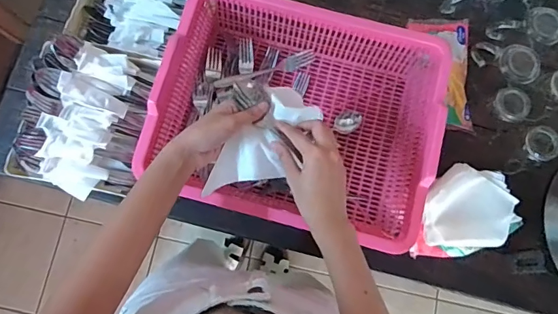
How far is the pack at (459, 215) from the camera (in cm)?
61.4
